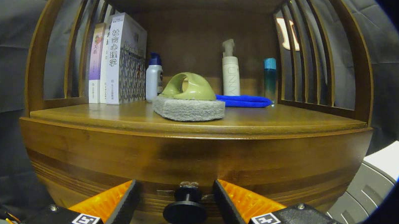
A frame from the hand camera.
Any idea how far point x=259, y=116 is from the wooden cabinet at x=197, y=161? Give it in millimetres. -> 116 mm
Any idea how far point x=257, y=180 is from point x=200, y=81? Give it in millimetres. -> 140 mm
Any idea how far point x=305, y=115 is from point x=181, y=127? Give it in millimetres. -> 216 mm
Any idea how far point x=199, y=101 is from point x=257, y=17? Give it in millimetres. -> 519 mm
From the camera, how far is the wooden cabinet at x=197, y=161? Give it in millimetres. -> 141 mm
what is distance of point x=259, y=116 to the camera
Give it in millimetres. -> 210 mm
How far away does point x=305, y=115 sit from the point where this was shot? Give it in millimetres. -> 236 mm
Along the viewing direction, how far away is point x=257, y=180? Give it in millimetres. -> 145 mm
